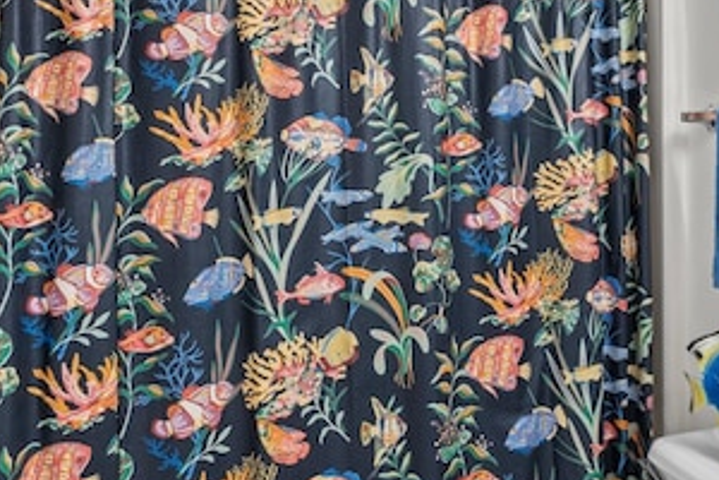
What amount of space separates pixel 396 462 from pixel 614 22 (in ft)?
3.81

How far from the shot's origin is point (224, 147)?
1.87 metres

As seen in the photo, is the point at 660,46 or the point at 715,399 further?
the point at 660,46

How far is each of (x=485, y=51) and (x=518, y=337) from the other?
0.68 metres

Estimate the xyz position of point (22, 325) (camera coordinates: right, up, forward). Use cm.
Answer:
(-67, -16, 183)

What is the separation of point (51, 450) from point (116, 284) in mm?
349

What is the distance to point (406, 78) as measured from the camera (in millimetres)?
1924

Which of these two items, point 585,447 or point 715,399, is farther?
point 585,447

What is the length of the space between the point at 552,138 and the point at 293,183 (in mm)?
627

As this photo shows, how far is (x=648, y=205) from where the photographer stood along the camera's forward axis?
81.3 inches

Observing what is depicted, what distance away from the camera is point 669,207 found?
2082 mm

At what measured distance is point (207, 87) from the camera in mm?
1854

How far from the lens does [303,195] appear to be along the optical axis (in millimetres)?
1902

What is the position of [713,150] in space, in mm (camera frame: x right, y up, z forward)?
(849, 214, 1977)

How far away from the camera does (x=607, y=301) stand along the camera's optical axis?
207 centimetres

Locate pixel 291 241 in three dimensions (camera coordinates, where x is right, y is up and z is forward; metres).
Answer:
(-0.15, 0.00, 1.91)

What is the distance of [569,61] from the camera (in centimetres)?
200

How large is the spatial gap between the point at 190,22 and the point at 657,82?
3.73 ft

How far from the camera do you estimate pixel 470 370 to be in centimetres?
203

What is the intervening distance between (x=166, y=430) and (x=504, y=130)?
994 millimetres
